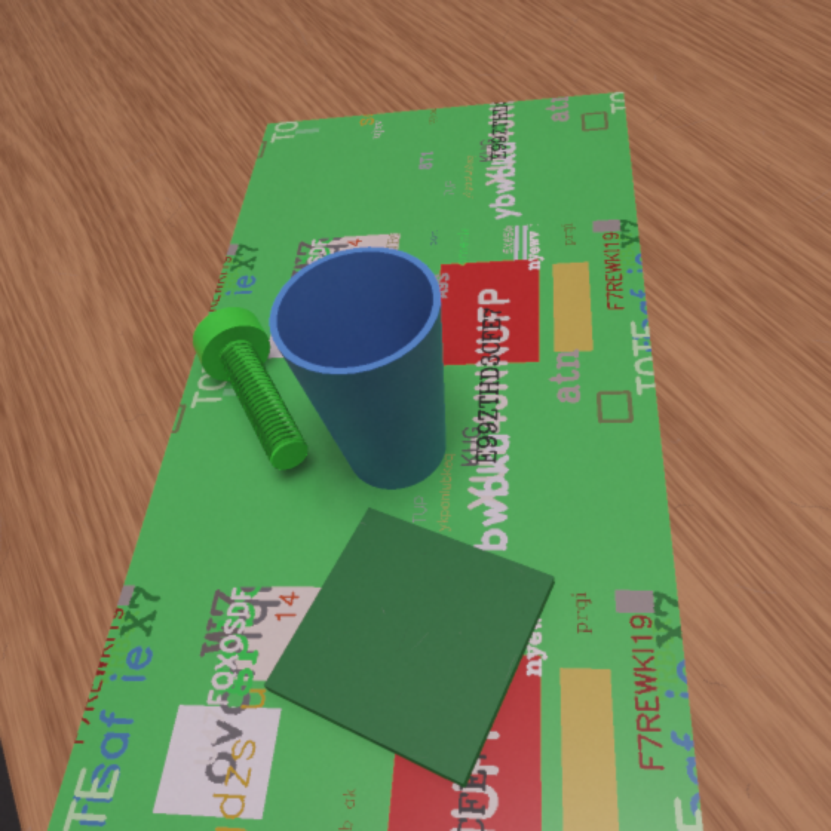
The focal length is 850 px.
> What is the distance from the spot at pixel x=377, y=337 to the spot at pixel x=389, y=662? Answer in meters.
~0.15 metres
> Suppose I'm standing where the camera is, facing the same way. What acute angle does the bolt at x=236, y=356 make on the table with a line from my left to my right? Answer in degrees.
~63°
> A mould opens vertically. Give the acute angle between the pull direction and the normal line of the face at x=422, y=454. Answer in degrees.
~84°
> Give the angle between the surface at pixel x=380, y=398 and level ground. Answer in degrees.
~84°
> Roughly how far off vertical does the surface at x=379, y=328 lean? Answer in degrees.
~6°
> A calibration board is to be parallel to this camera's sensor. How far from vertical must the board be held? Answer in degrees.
~52°
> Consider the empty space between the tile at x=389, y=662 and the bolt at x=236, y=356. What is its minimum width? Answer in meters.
~0.04 metres
